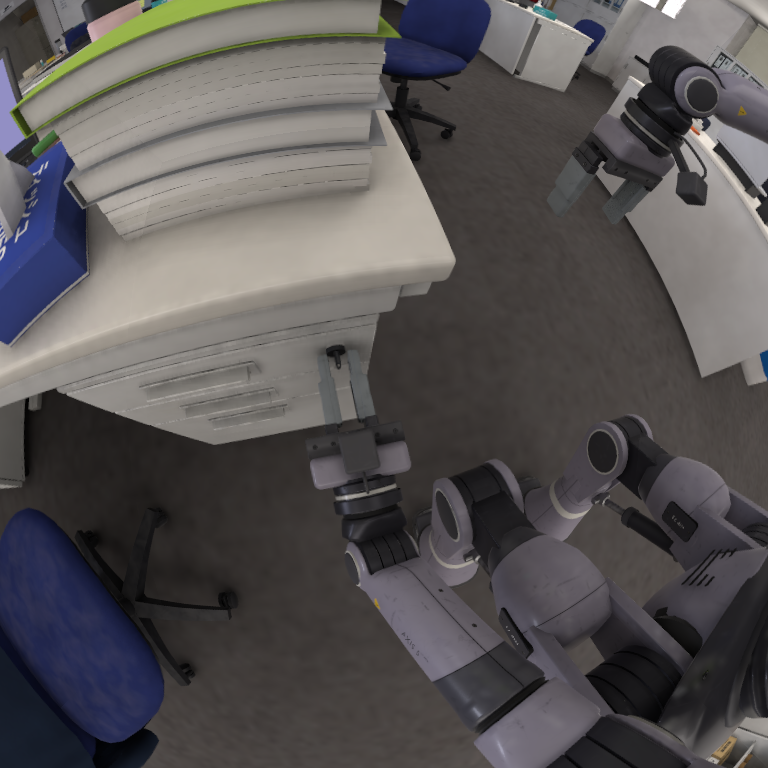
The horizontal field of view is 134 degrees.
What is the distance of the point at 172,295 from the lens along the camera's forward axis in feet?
0.609

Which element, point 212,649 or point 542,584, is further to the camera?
point 212,649

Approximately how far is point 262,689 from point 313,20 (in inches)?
48.97

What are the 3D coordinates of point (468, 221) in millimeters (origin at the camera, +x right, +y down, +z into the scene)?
(327, -630, 1137)

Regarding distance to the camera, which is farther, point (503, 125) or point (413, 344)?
point (503, 125)

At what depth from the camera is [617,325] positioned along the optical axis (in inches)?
43.21

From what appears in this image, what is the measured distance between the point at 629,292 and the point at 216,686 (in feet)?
7.161

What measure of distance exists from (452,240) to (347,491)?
105.5 cm

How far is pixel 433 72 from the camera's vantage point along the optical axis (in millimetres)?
805

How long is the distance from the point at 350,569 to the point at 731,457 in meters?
2.058

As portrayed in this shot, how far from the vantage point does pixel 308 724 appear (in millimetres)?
592

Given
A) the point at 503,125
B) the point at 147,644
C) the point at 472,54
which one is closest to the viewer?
the point at 147,644

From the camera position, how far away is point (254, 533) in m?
0.764

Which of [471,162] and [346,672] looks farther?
[471,162]

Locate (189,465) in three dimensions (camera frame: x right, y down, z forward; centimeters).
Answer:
(-54.5, 22.8, 78.9)

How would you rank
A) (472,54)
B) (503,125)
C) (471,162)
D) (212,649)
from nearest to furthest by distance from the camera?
(212,649), (472,54), (471,162), (503,125)

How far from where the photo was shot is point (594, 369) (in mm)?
1021

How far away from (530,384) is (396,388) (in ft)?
1.421

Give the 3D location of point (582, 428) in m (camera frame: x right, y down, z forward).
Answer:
(0.662, 0.149, 0.951)

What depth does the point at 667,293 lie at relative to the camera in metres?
1.227

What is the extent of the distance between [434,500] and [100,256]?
532 mm

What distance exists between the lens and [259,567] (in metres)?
0.738

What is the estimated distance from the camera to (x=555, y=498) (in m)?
0.638
